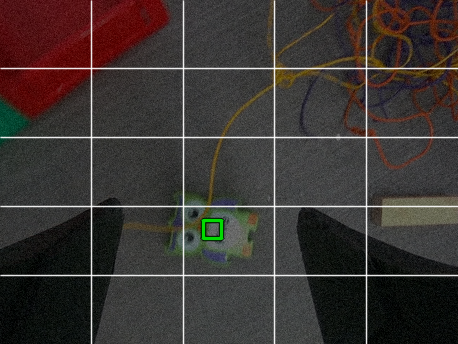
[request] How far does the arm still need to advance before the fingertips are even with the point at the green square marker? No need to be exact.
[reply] 4 centimetres
